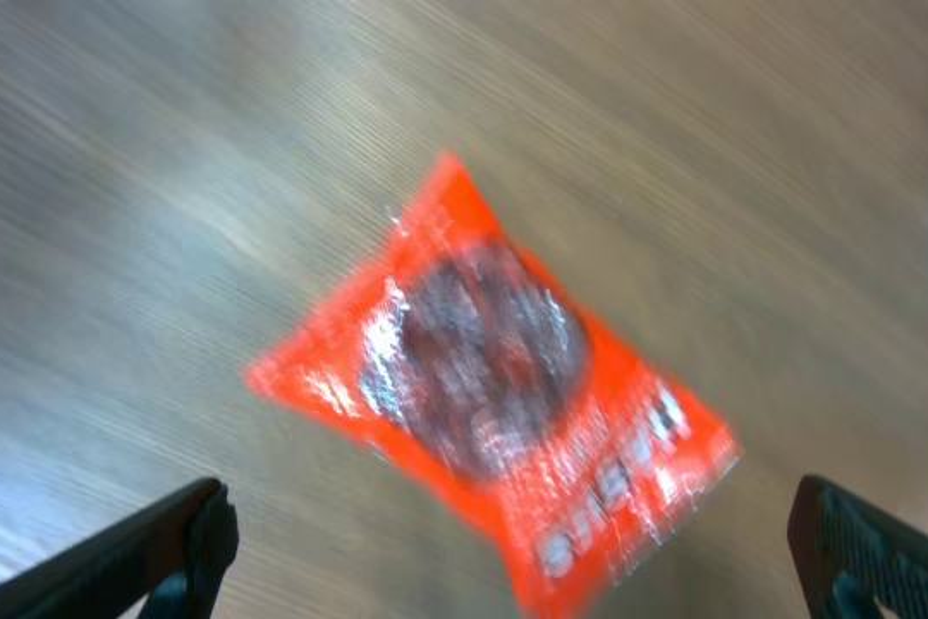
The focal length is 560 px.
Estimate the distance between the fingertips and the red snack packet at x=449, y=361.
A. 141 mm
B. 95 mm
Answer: A.
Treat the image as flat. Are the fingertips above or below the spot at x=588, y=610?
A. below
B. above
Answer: B.
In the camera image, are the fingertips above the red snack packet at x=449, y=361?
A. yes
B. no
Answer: B.
